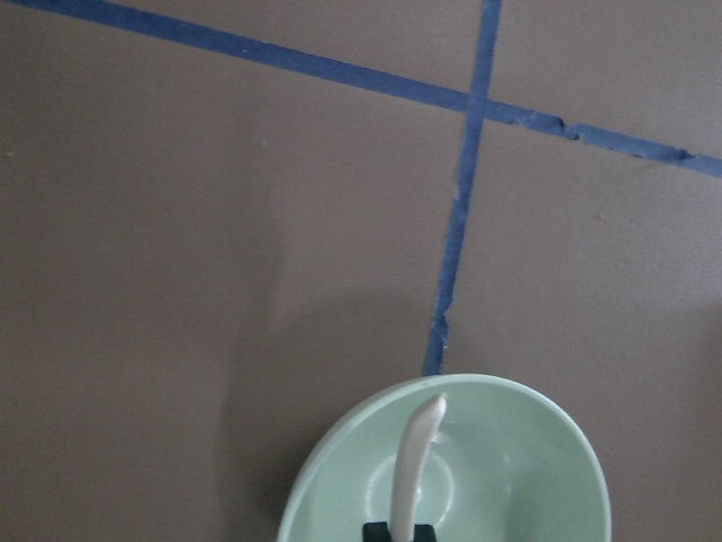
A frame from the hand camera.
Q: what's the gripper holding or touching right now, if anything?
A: Not clear from this view
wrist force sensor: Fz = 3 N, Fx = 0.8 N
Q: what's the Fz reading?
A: 3 N
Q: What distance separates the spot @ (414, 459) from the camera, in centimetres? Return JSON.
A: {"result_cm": 17.8}
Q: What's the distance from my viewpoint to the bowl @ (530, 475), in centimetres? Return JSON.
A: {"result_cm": 24.7}
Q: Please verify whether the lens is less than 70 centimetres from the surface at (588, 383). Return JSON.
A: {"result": true}
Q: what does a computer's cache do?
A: It keeps recently or often used data close at hand so it can be read faster.
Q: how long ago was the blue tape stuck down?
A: Can't tell the tape's age from the photo.
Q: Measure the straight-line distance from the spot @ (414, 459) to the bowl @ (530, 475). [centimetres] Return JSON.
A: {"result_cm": 9.8}
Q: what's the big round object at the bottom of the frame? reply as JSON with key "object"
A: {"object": "pale green bowl"}
